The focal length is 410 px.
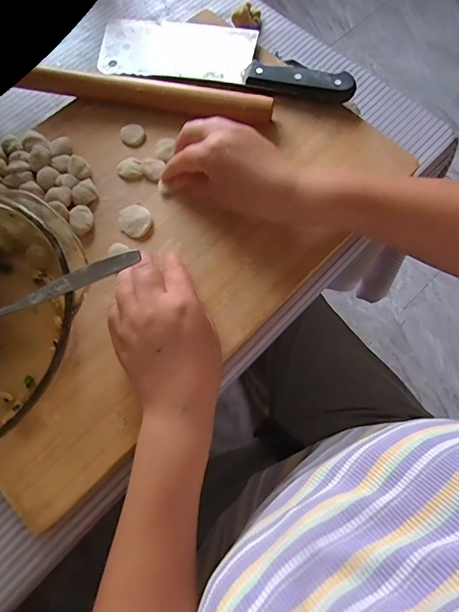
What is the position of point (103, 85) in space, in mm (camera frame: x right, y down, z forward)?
(-128, -224, 417)

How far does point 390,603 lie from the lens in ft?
0.64

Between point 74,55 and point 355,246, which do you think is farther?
point 74,55

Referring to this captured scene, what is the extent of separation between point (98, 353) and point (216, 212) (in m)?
0.16

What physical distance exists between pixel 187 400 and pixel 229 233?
0.541ft

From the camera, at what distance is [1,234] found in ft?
1.17

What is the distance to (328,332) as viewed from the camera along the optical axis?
1.921 ft

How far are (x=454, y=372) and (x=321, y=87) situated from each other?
95.3 cm

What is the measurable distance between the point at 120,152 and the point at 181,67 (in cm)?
12.3

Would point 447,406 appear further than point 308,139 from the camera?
Yes

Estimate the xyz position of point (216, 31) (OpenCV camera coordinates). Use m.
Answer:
(-0.014, -0.308, 0.460)

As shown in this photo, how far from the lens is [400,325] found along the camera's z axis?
115.2 centimetres

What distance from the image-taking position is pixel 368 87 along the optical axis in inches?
18.74

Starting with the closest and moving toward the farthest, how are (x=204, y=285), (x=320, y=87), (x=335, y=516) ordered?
(x=335, y=516), (x=204, y=285), (x=320, y=87)

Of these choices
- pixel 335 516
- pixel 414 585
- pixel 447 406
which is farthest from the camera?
pixel 447 406

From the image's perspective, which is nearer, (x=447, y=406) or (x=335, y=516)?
(x=335, y=516)

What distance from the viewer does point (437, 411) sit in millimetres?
1036

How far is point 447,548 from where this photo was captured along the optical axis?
199 mm

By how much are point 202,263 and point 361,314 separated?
34.19 inches

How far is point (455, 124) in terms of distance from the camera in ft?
4.60

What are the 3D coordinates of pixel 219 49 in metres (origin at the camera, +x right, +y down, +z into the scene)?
(-0.011, -0.279, 0.447)

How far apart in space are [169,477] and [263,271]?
0.19m

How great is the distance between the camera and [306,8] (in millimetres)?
1627
